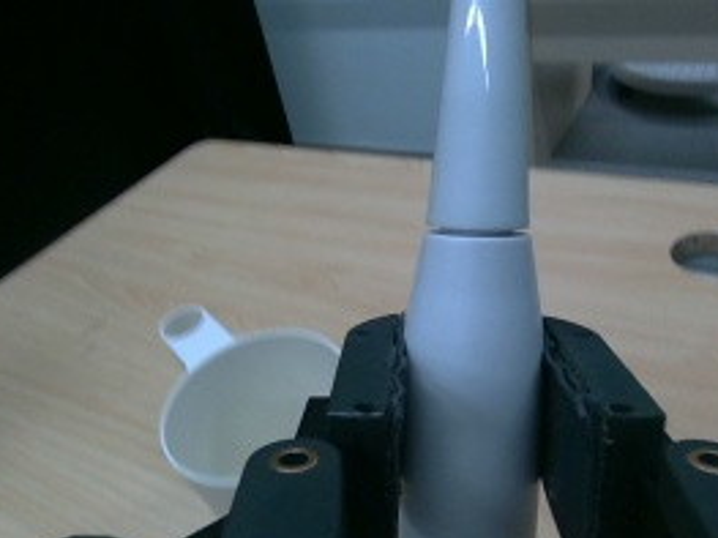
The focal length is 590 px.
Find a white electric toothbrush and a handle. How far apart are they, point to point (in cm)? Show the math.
White electric toothbrush: pixel (470, 318), depth ≈ 9.0 cm
Handle: pixel (195, 334), depth ≈ 26.1 cm
Offset across the image ≈ 10.5 cm
Depth offset = 26.1 - 9.0 = 17.1 cm
Distance = √(offset across the image² + depth offset²) = √(10.5² + 17.1²) = 20.1 cm
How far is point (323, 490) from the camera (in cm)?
6.5
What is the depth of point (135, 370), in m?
0.400
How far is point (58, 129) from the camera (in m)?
1.217
